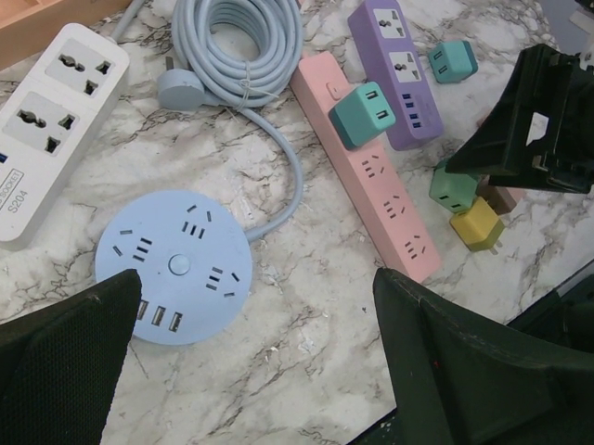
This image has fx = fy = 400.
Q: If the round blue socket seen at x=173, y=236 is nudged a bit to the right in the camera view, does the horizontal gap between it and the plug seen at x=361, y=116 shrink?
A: yes
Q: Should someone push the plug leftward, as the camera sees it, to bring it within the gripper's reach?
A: yes
